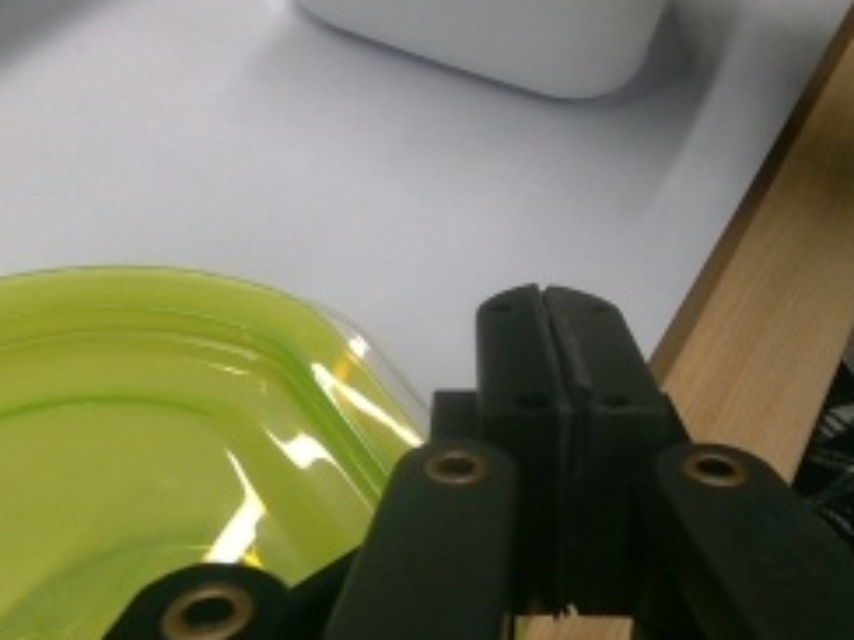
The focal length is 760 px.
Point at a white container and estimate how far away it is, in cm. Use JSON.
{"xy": [537, 19], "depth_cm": 20.7}
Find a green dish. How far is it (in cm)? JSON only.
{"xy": [61, 431], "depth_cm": 15.6}
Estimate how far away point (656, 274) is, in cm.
20.4
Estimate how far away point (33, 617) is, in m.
0.129
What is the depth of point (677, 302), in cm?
19.9
